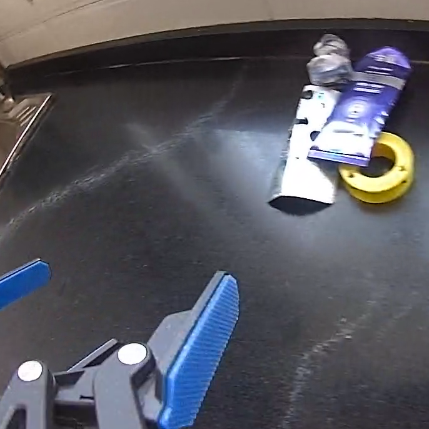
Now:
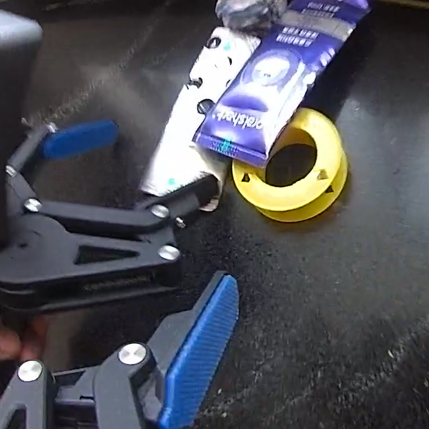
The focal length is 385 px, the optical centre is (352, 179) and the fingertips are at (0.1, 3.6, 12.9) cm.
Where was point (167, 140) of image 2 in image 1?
[290, 156]
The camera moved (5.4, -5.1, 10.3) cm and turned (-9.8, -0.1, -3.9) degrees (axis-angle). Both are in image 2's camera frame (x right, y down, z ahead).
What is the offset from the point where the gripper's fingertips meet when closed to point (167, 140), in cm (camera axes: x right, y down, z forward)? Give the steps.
Same point in image 1: (290, 156)
Lens distortion: too large to triangulate
Depth by eye ≈ 20.0 cm
Right of the camera ≈ -10.5 cm
Down from the camera ≈ -2.2 cm
Offset = (right, down, depth) − fingertips = (-10.5, -2.2, 20.0) − (0.1, 3.6, 12.9) = (-10.6, -5.8, 7.1) cm
If I closed now, would that point be between the fingertips? no
